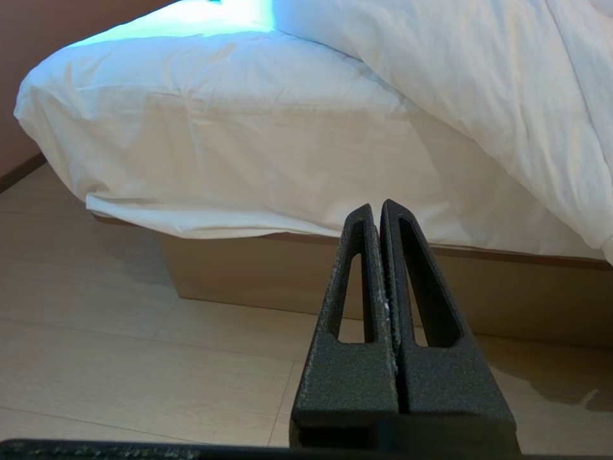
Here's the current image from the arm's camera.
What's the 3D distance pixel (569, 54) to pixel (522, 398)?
About 625 millimetres, straight-line.
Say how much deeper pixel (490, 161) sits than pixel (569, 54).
Looks like 119 millimetres.
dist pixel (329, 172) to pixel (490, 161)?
Best guess: 241 millimetres.
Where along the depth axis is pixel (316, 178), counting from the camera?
I'd estimate 671 millimetres.
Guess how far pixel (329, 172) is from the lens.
661 millimetres or so.
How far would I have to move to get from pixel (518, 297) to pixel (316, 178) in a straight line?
Approximately 471 millimetres.
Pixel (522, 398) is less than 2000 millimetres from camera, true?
yes
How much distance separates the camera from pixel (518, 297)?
About 785 millimetres.
